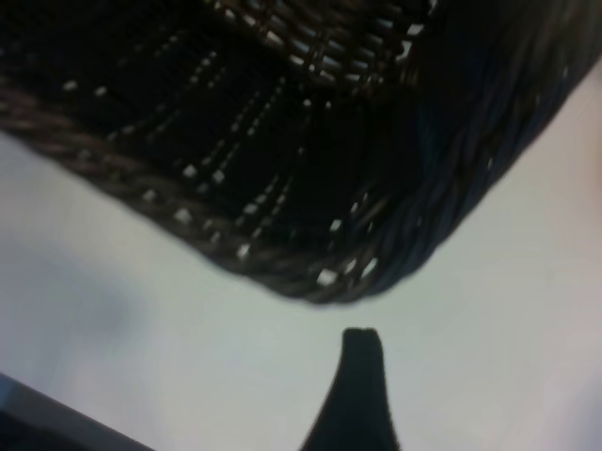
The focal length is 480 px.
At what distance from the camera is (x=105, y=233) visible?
187mm

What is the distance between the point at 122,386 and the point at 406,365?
11.5 cm

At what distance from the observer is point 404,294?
0.179 meters

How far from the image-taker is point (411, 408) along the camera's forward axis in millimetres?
187

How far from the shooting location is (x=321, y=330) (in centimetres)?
18.5

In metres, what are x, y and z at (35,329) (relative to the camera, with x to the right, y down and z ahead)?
(-0.109, 0.047, 0.198)

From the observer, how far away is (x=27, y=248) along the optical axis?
0.192 m

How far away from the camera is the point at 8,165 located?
18.6cm

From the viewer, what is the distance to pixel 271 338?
18.8cm

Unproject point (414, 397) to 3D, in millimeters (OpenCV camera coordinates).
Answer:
(42, 70, 187)

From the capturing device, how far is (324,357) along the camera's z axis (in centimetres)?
18.7

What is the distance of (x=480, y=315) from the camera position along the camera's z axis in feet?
0.584

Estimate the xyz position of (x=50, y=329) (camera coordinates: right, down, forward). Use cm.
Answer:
(-10.3, 4.6, 19.7)

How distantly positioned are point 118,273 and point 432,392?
13.0cm

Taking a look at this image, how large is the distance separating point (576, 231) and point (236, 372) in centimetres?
13.6

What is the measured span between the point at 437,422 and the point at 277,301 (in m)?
0.078

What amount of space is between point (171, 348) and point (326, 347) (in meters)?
0.062
